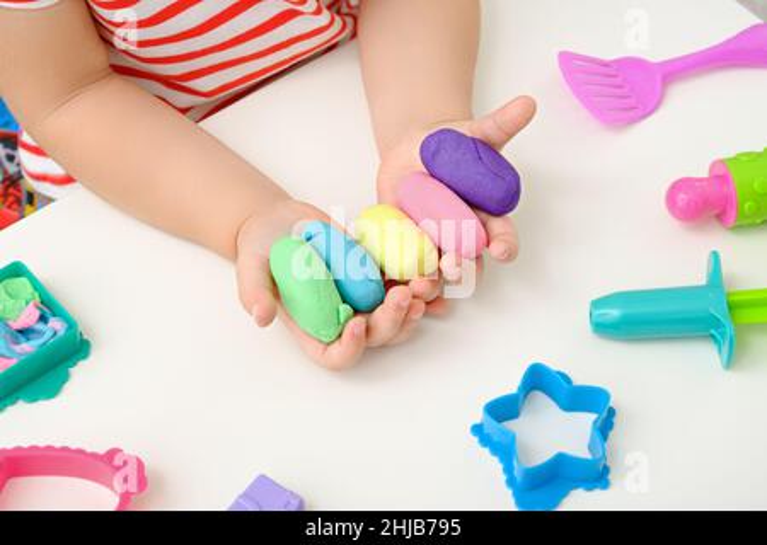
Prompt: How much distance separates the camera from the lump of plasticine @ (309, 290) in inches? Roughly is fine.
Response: around 27in

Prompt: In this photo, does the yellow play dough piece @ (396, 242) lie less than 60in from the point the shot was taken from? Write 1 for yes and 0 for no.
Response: 1

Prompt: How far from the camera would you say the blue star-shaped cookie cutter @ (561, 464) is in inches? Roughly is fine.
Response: around 27in

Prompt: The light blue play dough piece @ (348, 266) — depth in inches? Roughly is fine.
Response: around 28in

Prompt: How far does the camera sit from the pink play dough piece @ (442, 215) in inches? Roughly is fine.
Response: around 28in

